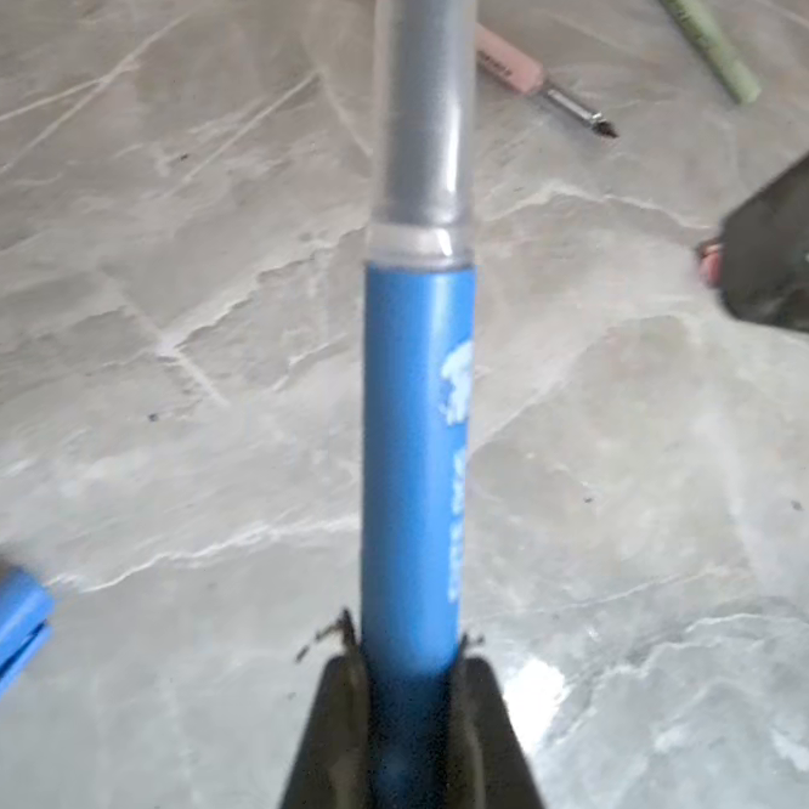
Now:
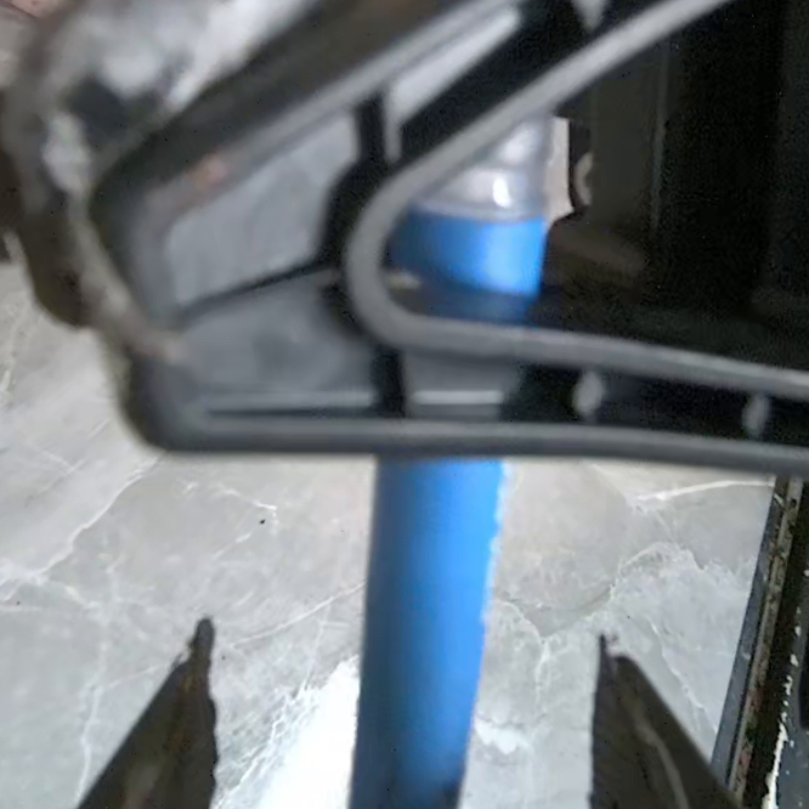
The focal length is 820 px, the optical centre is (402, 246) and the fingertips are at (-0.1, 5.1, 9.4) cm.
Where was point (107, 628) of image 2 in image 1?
[464, 570]
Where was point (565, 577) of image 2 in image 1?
out of view
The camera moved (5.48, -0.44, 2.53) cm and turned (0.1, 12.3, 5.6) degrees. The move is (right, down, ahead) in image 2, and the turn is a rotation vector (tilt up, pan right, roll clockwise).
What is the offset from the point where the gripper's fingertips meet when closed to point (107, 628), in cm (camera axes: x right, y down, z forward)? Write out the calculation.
Same point in image 1: (464, 570)
Lens distortion: small
Without the rotation = (464, 570) rotated by (-0.1, -12.3, -5.6) degrees = (319, 574)
Disparity in x = 319 - 107 = 212 px
Pixels from centre = 319 - 402 = -83 px
Depth = (focal length · move right - pixels from centre · move ahead) / disparity = (820 · 5.48 - (-83) · 2.53) / 212 = (4493.6 - (-209.99)) / 212 = 4703.59 / 212 = 22.2 cm
Right of the camera ≈ -8.0 cm
Down from the camera ≈ 9.7 cm
From the fingertips = (right, down, depth) - fingertips = (-8.0, 9.7, 22.2) - (-0.1, 5.1, 9.4) = (-7.9, 4.6, 12.8) cm
Between the fingers? no
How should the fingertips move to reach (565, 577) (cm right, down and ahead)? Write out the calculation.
Same point in image 1: out of view, so can't triangulate
Estimated depth ≈ 32.6 cm
Right of the camera ≈ 6.5 cm
Down from the camera ≈ 12.3 cm
From the fingertips = (right, down, depth) - fingertips = (6.5, 12.3, 32.6) - (-0.1, 5.1, 9.4) = (6.6, 7.2, 23.2) cm
Between the fingers? no
